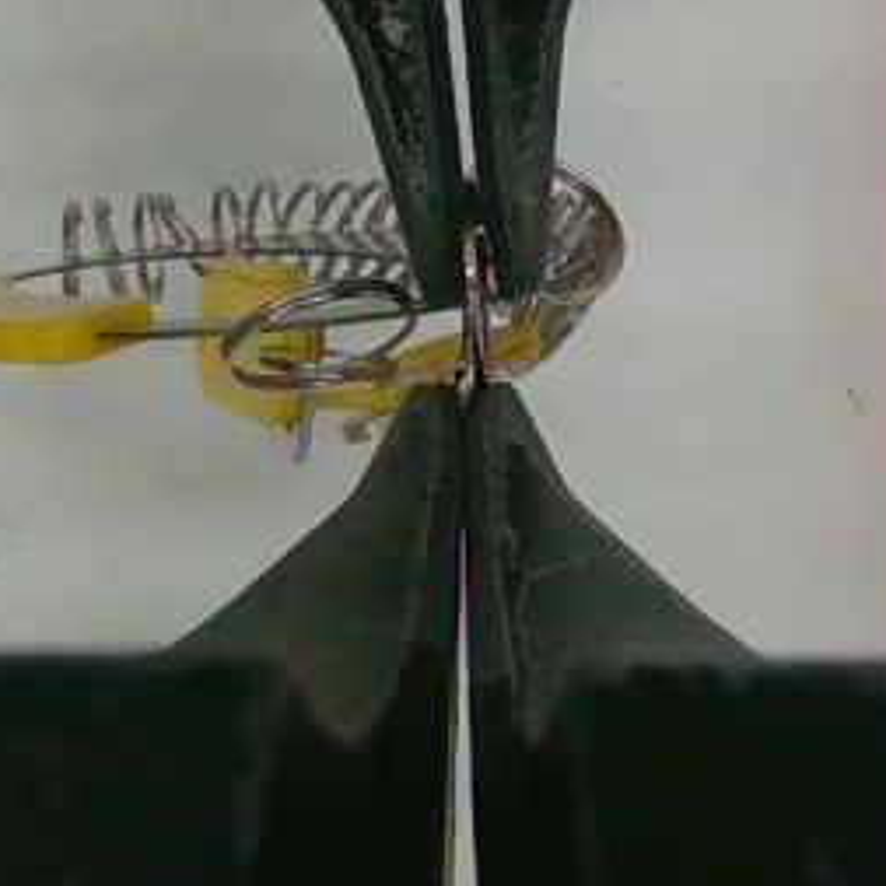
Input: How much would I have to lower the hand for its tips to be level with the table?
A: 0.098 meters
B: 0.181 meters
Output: B
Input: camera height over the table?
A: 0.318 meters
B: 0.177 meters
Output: A
